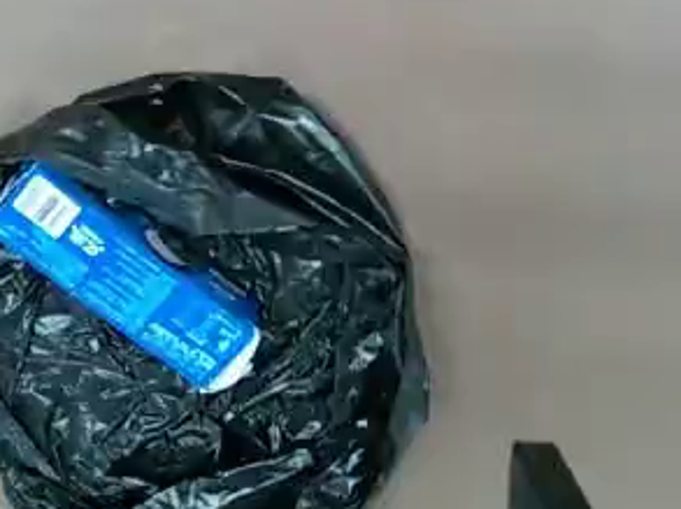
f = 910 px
How wide must the gripper open to fit around the blue packet @ (182, 314)?
56 millimeters.

Give me a length estimate for the blue packet @ (182, 314).
187 millimeters.

